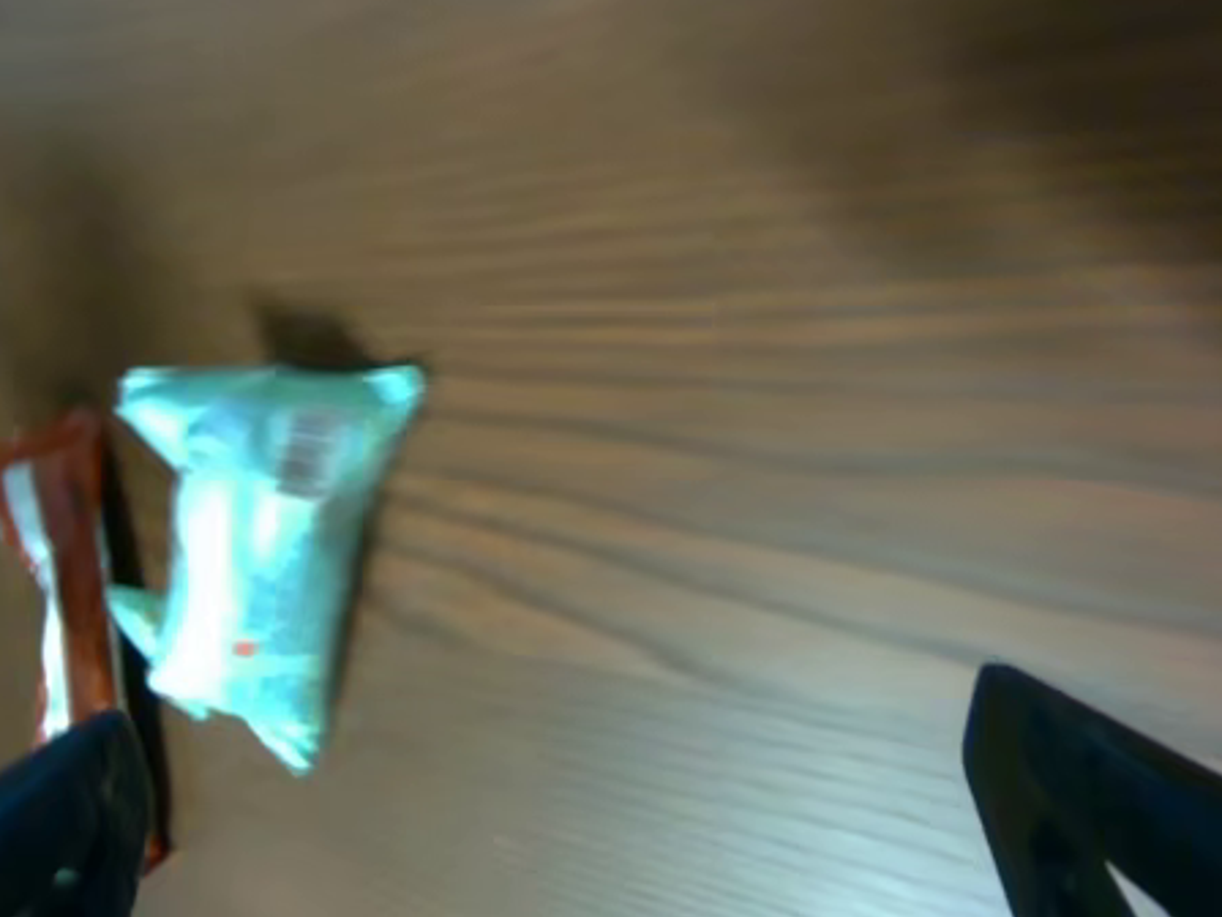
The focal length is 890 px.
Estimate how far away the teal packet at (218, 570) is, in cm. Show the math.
Real size ~ 9.6 cm
Opposite edges: (180, 706), (277, 368)
Size in pixels = sqrt((277 - 180)**2 + (706 - 368)**2) = 352 px
Depth = focal length * real size / size in pixels = 890 * 9.6 / 352 = 24.3 cm
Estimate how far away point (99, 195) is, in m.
0.321
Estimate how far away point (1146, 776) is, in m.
0.067
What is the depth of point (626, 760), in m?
0.215
